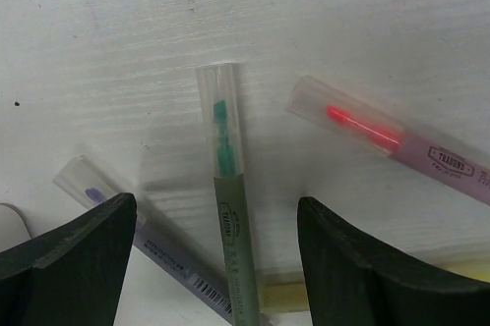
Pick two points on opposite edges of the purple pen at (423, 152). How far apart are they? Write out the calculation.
True size: about 1.1 cm
Edges: (416, 169), (429, 140)
Size in pixels = sqrt((429 - 416)^2 + (169 - 140)^2) = 32 px
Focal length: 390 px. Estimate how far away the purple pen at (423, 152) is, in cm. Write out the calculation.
Depth = focal length * true size / size in pixels = 390 * 1.1 / 32 = 13.4 cm
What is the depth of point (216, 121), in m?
0.137
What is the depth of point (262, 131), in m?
0.138
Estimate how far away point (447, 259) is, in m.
0.149
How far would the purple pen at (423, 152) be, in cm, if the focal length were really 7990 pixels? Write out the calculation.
Depth = focal length * true size / size in pixels = 7990 * 1.1 / 32 = 274.7 cm
